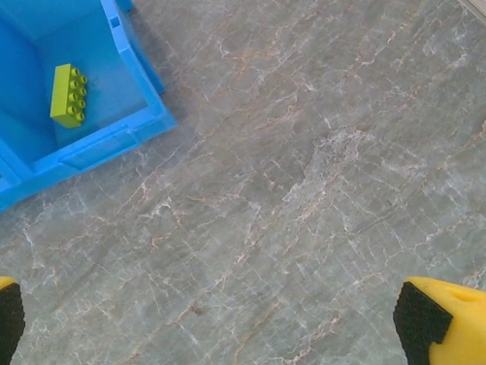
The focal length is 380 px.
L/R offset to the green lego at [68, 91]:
Left: 0.151 m
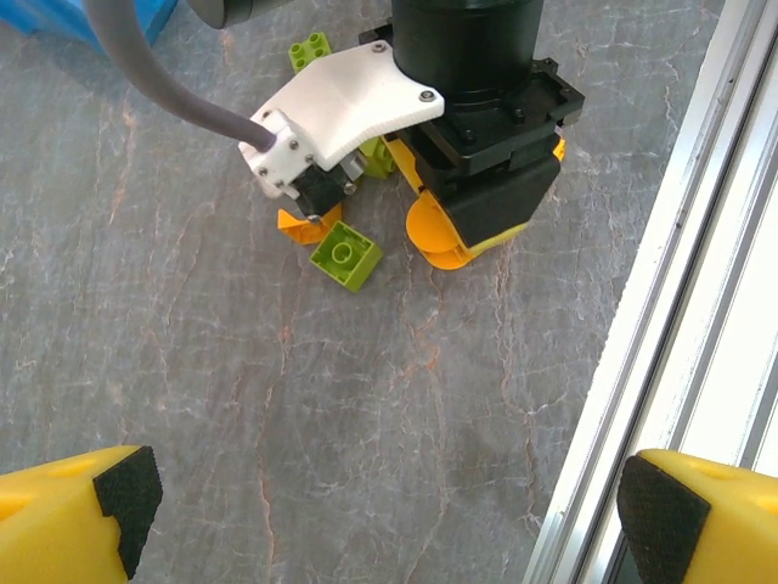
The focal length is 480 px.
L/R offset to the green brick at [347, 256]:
Left: 0.028 m
